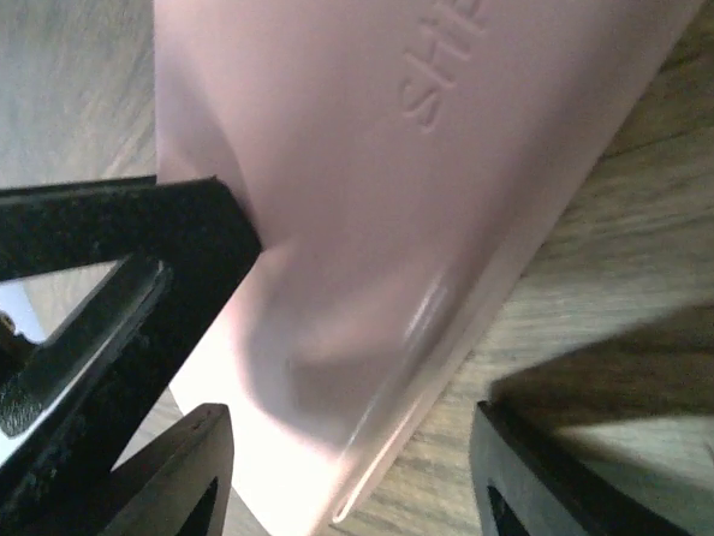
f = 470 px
The image puts the point at (x=644, y=364) at a depth of 2.8 inches.
The image puts the point at (x=445, y=441) at a depth of 4.3 inches.
The depth at the point at (x=251, y=290) is 3.3 inches.
The distance between the lens and the point at (x=146, y=458) is 2.7 inches.
In camera coordinates, the point at (x=228, y=380) has a depth of 4.1 inches.
The camera sees the point at (x=198, y=292) at a depth of 2.8 inches.
The depth of the point at (x=57, y=379) is 4.6 inches.
